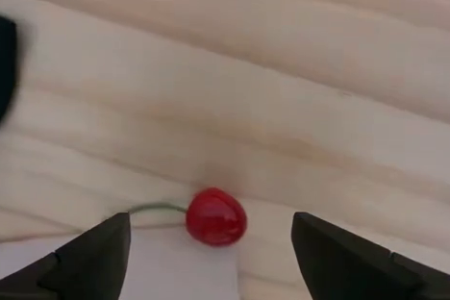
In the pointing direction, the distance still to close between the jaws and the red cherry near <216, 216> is 0.8 inches.
